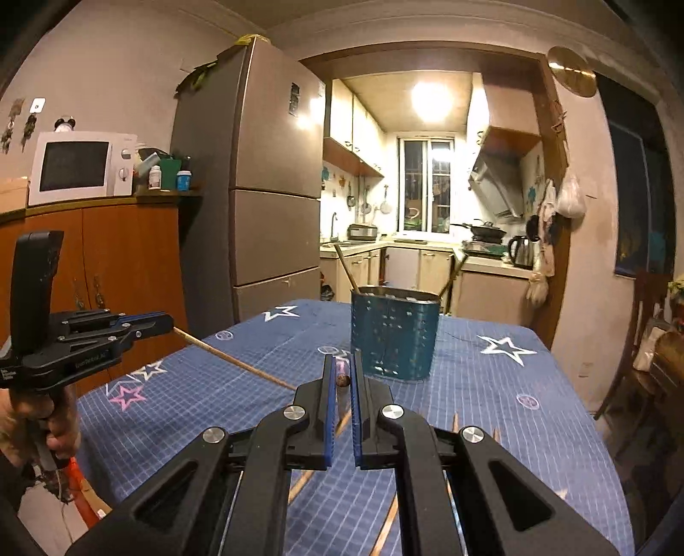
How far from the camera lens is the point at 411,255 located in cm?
297.1

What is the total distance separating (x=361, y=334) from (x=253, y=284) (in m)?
0.65

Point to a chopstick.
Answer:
[240, 364]

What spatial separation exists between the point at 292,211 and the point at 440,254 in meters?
2.19

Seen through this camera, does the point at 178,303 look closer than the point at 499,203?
Yes

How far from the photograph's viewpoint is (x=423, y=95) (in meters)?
1.94

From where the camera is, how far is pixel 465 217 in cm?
306.1

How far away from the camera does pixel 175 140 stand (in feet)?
3.23

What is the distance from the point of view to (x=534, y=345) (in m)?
0.51

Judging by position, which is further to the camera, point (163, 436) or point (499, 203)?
point (499, 203)

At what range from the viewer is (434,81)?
1634mm

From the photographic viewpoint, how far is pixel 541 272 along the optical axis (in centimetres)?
109.6

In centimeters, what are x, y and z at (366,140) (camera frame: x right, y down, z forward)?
(27.5, -161.6, 248.0)

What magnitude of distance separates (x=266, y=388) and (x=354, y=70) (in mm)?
1897

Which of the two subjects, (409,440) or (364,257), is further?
(364,257)

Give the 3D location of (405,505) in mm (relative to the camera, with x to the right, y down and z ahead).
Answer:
(14, 47, 42)

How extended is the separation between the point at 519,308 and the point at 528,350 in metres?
1.08

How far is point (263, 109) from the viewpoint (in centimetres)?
81.3
